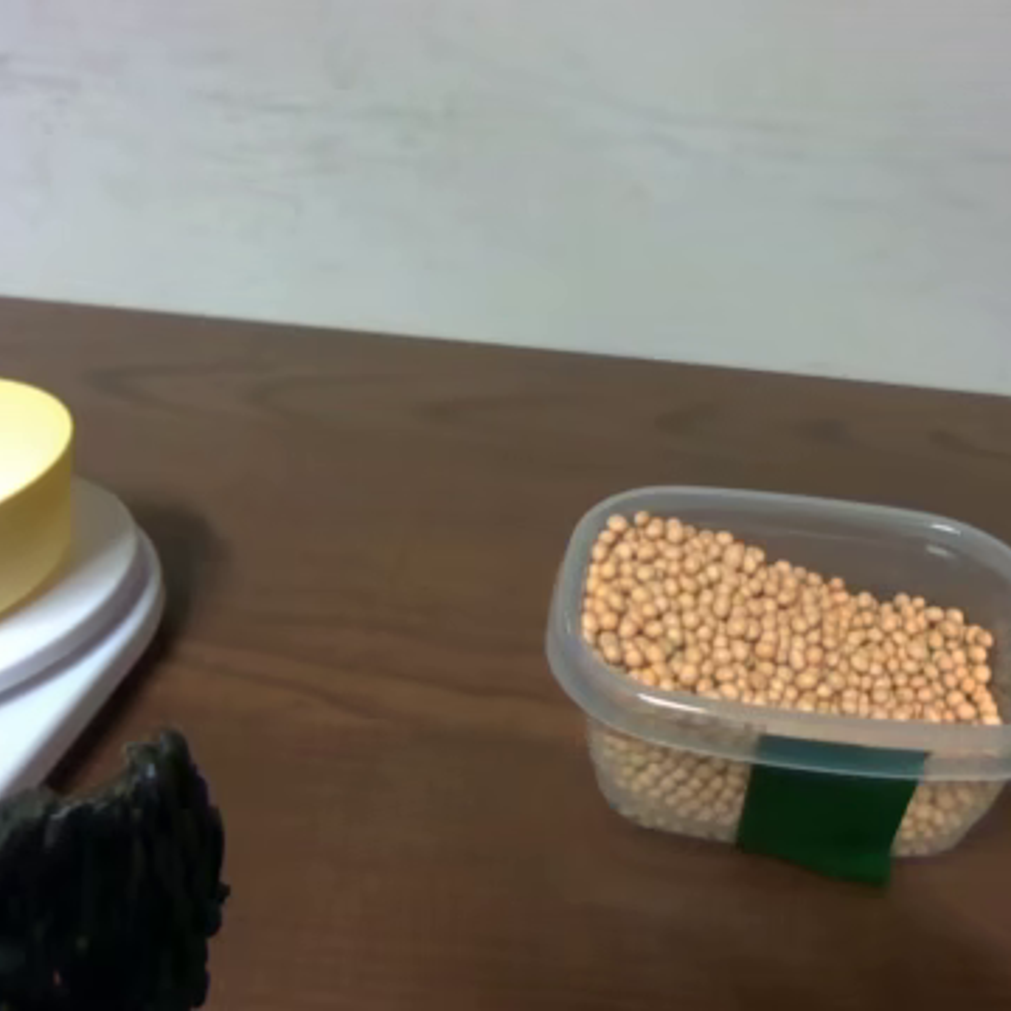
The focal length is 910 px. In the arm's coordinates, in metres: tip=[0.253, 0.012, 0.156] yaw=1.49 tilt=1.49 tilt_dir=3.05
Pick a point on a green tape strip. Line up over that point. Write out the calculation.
Green tape strip: at (818, 815)
Spot straight below the gripper: below the image
Offset right in the image ≈ 0.061 m
Offset up in the image ≈ 0.124 m
Image right, in the arm's axes = (cos(yaw), sin(yaw)) = (cos(1.49), sin(1.49)) = (0.081, 0.997)
Image up, in the arm's axes = (-sin(yaw), cos(yaw)) = (-0.997, 0.081)
Move = offset right × image right + offset up × image up = 0.061 × (0.081, 0.997) + 0.124 × (-0.997, 0.081) = (-0.119, 0.071) m
New position = tip + move = (0.253, 0.012) + (-0.119, 0.071) = (0.134, 0.083) m
Length of the move = √((-0.119)² + 0.071²) = 0.139 m
Lined up already (within 0.02 m)? 0.139 ≥ 0.02, so no
